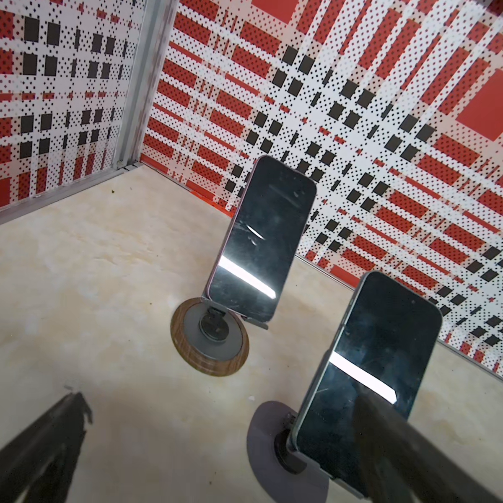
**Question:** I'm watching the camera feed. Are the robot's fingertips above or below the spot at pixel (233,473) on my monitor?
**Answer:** above

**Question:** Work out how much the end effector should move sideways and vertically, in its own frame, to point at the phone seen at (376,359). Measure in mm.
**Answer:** right: 125 mm / down: 82 mm

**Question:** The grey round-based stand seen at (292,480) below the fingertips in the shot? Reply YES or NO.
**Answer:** YES

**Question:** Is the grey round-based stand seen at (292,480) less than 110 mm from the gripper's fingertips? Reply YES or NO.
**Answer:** NO

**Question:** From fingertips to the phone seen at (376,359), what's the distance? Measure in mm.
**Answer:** 179 mm

